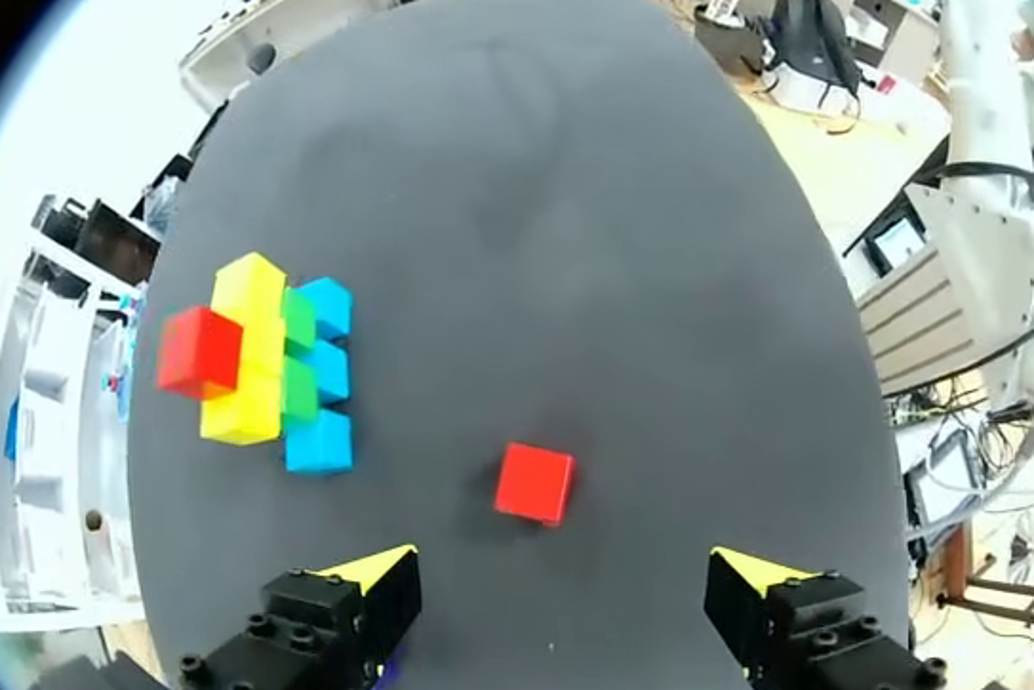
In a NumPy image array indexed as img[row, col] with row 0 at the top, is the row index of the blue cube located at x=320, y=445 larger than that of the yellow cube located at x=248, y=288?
Yes.
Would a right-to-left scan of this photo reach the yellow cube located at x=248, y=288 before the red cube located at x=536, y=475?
No.
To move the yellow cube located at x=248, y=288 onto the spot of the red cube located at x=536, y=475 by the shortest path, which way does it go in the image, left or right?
Right.
